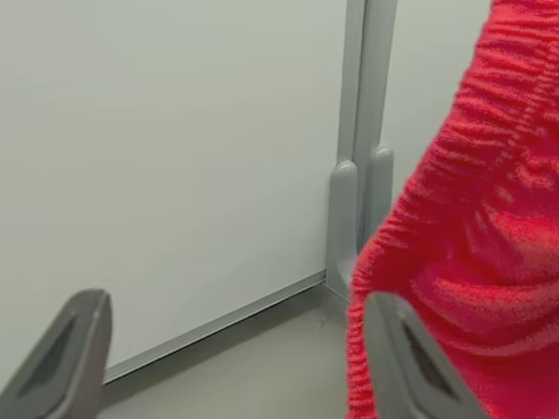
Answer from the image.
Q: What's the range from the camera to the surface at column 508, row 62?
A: That's 15.1 cm.
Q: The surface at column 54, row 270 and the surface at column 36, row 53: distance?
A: My estimate is 20.8 cm.
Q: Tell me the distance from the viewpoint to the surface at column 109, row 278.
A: Around 66.0 cm.
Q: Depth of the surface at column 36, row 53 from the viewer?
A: Its depth is about 52.8 cm.
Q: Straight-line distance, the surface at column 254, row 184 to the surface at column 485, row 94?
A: Straight line: 59.9 cm.
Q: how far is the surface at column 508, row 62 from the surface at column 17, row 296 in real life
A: Around 55.2 cm, point to point.
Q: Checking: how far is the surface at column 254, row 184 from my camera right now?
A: Roughly 74.9 cm from the viewpoint.
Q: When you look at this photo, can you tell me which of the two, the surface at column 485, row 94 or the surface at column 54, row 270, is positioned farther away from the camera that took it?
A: Farther: the surface at column 54, row 270
